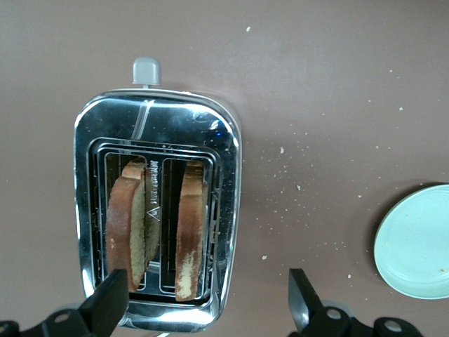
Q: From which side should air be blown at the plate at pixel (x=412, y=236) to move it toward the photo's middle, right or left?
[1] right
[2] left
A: 1
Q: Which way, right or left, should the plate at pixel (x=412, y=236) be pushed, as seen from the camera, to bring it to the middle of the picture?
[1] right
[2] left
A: 2
